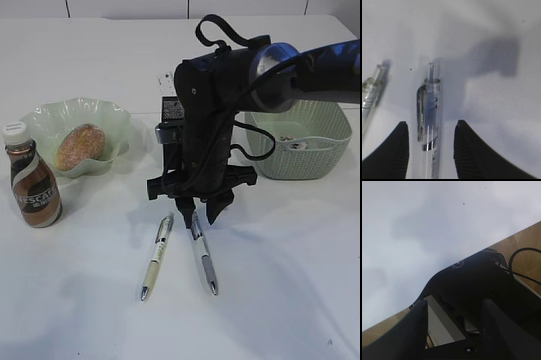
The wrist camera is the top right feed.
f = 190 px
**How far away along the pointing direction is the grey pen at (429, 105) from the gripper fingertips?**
1.2 cm

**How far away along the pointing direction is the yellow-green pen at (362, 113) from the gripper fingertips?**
1.3 cm

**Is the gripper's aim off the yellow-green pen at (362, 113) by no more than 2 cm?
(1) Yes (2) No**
(2)

